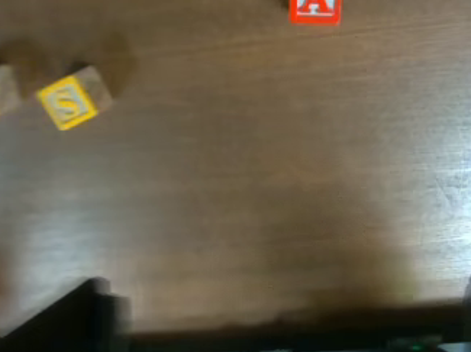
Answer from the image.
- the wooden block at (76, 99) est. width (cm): 4.2
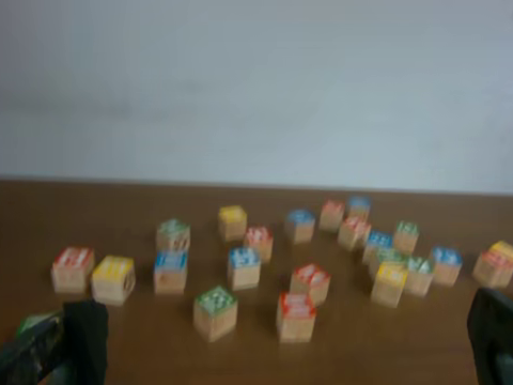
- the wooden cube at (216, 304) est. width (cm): 4.5
